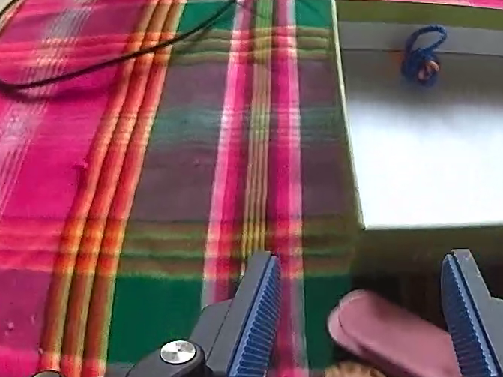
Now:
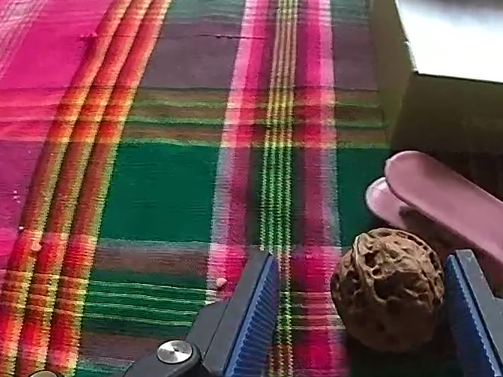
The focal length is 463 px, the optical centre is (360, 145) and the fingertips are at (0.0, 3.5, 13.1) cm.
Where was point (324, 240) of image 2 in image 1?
[294, 363]
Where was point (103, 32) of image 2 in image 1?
[93, 160]
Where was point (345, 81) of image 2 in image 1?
[313, 207]
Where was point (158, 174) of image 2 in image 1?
[151, 306]
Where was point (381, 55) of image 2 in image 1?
[342, 184]
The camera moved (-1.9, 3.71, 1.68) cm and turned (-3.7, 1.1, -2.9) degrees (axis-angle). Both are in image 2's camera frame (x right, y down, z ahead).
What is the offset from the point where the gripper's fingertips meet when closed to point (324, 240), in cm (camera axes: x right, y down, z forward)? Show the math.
In image 1: (294, 363)
Lens distortion: too large to triangulate
Estimated depth ≈ 13.7 cm
Right of the camera = (x - centre x) * depth / focal length = (324 - 360) * 13.7 / 463 = -1.1 cm
Down from the camera = (y - centre y) * depth / focal length = (240 - 145) * 13.7 / 463 = 2.8 cm
Offset = (right, down, depth) - fingertips = (-1.1, 2.8, 13.7) - (0.0, 3.5, 13.1) = (-1.1, -0.7, 0.6) cm
Between the fingers? maybe
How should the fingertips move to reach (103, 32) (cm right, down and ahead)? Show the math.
In image 1: (93, 160)
Lens distortion: too large to triangulate
Estimated depth ≈ 17.7 cm
Right of the camera ≈ -11.3 cm
Down from the camera ≈ -5.0 cm
Offset = (right, down, depth) - fingertips = (-11.3, -5.0, 17.7) - (0.0, 3.5, 13.1) = (-11.3, -8.5, 4.6) cm
Between the fingers? no
